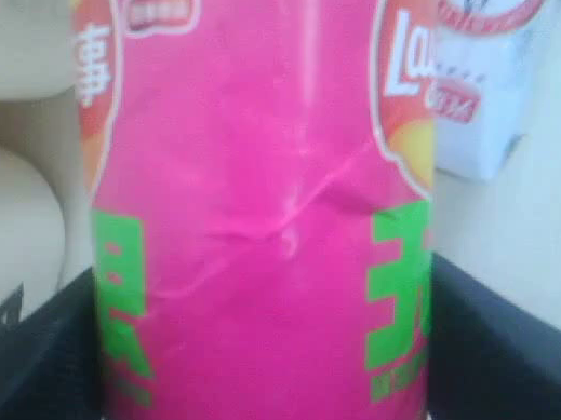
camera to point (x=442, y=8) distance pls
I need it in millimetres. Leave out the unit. 153
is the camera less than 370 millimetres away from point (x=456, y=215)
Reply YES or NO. YES
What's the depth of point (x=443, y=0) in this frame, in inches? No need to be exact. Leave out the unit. 6
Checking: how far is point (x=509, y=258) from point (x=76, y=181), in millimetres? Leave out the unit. 190
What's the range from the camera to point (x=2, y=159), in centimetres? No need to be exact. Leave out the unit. 22
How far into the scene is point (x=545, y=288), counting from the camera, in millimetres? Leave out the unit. 203
